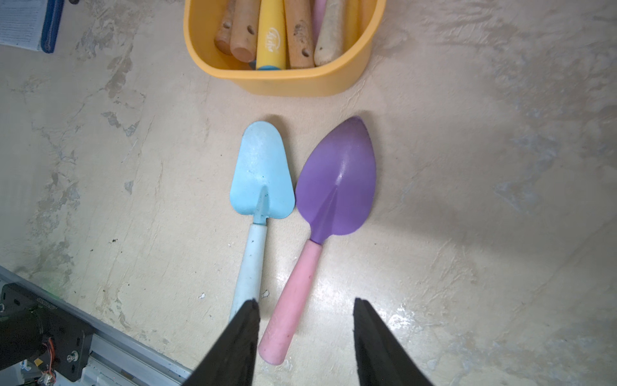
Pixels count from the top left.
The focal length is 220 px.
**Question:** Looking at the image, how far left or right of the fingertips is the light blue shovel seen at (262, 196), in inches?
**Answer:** left: 1.8

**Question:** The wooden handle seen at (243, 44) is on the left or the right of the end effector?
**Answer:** left

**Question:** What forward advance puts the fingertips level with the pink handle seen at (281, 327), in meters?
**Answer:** 0.058

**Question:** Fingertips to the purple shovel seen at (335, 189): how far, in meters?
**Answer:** 0.130

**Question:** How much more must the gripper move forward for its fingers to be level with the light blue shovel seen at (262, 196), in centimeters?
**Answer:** 14.1

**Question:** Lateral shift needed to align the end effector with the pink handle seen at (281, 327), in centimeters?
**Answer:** left: 2.1

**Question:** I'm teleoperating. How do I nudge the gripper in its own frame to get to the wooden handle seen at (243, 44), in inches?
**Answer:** left: 2.2 / up: 4.3 / forward: 6.2

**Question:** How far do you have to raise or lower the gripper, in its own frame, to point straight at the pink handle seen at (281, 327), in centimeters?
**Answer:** down: 9.8

